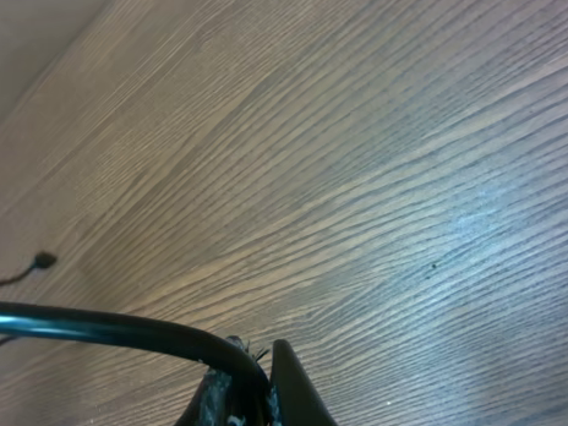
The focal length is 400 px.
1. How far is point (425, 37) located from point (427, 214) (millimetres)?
124 mm
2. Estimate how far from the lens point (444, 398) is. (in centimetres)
23.0 cm
